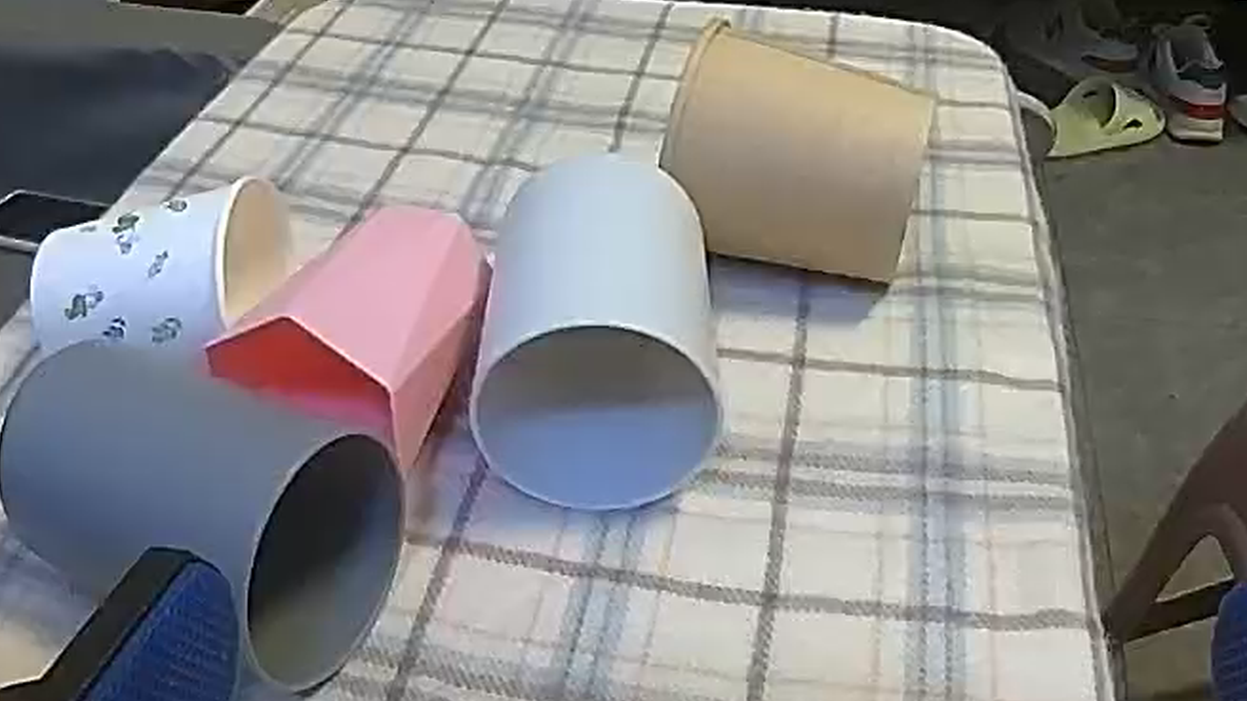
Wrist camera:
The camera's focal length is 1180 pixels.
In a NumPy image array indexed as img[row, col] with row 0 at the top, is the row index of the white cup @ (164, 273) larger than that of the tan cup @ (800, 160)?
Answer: yes
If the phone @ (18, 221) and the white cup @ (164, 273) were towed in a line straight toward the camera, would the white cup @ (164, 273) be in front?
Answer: yes
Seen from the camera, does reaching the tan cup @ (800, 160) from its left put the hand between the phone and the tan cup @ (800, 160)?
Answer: yes
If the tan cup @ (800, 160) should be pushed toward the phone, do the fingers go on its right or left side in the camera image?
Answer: right
